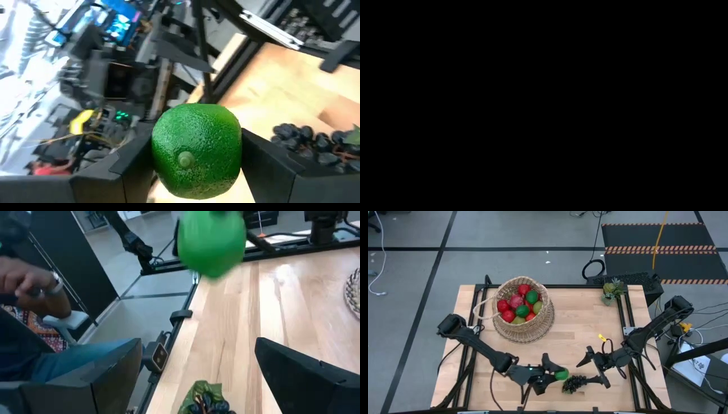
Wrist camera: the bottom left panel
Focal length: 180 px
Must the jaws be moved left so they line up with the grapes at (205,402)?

no

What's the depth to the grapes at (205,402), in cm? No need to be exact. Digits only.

26

